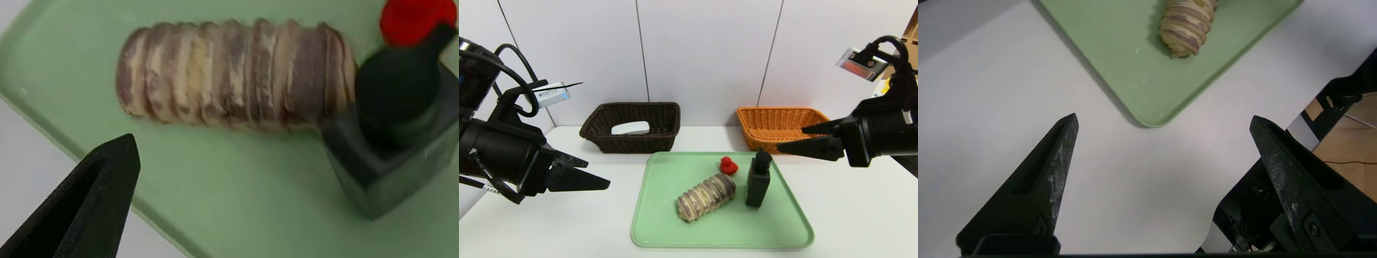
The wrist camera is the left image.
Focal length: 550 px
[INFO] distance from camera to the bottle near (397, 125): 20.1 centimeters.
[INFO] real distance the surface at (181, 99) to the bottle near (397, 125): 16.5 centimeters.
[INFO] estimated depth of the surface at (101, 70): 40.1 centimeters.
[INFO] estimated depth of the surface at (176, 107): 34.1 centimeters.
[INFO] the surface at (11, 182) farther than the surface at (181, 99) by: 5.7 centimeters.
